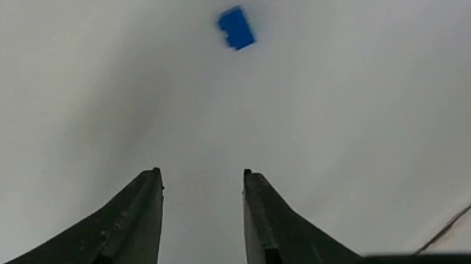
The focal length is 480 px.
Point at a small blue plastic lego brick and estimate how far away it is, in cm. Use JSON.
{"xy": [233, 21], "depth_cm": 20.2}
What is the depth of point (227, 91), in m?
0.218
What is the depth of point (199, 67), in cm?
21.3
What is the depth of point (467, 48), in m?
0.208
